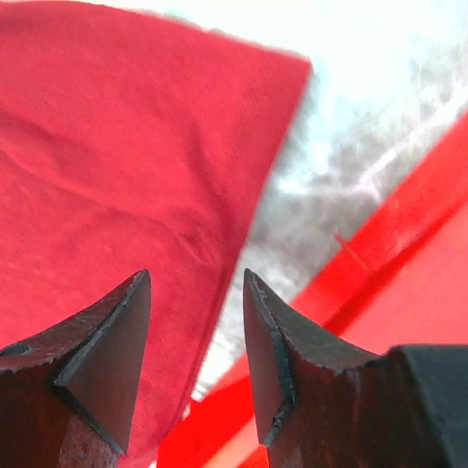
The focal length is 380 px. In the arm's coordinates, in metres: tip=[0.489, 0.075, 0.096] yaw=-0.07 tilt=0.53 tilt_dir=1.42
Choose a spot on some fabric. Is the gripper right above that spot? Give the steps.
Fabric: pixel (78, 145)
Going straight down, the gripper lands at: (195, 219)
Gap right in the image ≈ -0.061 m
Gap up in the image ≈ 0.043 m
Image right, in the arm's axes = (cos(yaw), sin(yaw)) = (cos(-0.07), sin(-0.07)) = (0.998, -0.070)
Image up, in the arm's axes = (-sin(yaw), cos(yaw)) = (0.070, 0.998)
Move = gap right × image right + gap up × image up = -0.061 × (0.998, -0.070) + 0.043 × (0.070, 0.998) = (-0.058, 0.047) m
New position = tip + move = (0.489, 0.075) + (-0.058, 0.047) = (0.431, 0.122) m
Distance to move = √((-0.058)² + 0.047²) = 0.075 m
Lined up (within 0.02 m)? 0.075 ≥ 0.02, so no
